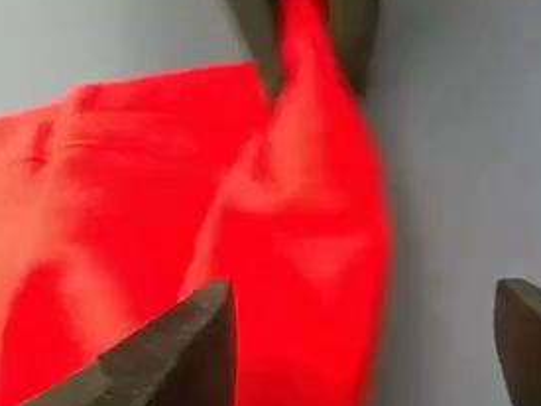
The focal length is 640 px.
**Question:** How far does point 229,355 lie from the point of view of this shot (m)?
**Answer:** Close to 0.095 meters.

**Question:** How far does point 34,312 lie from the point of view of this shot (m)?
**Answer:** Close to 0.185 meters.

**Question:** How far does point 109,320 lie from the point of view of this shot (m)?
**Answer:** Close to 0.175 meters.

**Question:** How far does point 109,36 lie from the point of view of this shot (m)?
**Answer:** Close to 0.249 meters.

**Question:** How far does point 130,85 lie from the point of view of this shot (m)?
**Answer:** Close to 0.211 meters.

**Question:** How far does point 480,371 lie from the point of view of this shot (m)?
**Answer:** Close to 0.143 meters.

